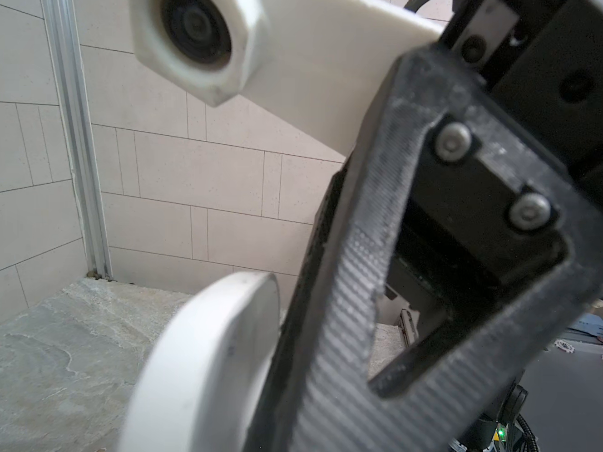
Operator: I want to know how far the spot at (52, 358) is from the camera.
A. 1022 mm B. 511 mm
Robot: B.
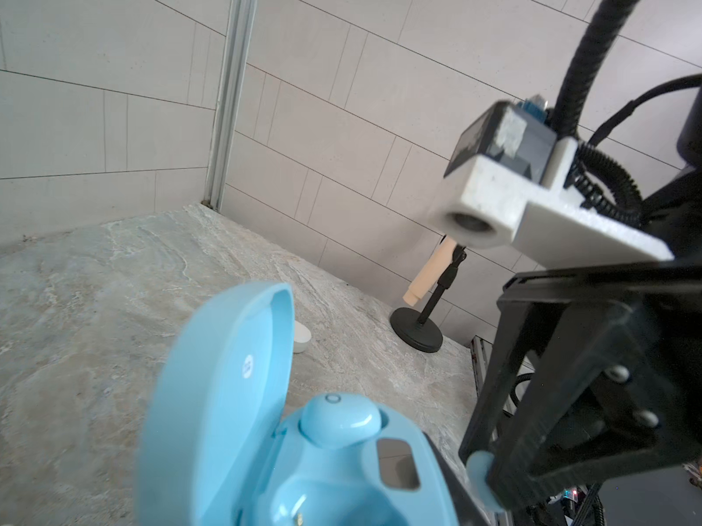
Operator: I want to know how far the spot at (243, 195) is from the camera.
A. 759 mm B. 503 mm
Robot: A.
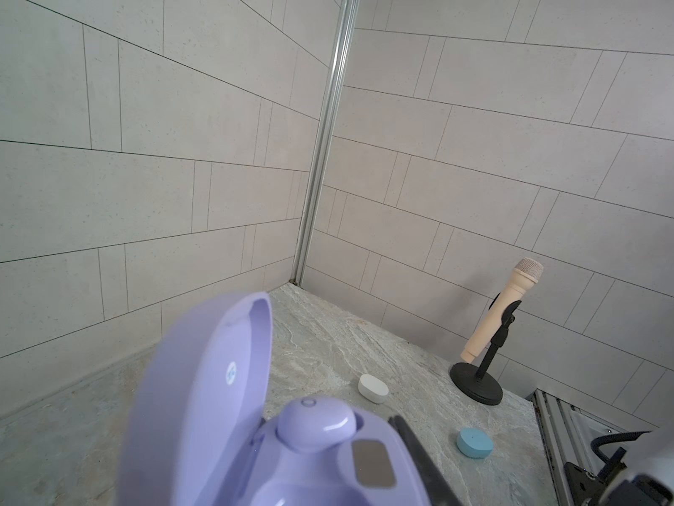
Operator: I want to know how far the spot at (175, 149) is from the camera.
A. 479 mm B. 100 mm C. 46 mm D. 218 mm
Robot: A.
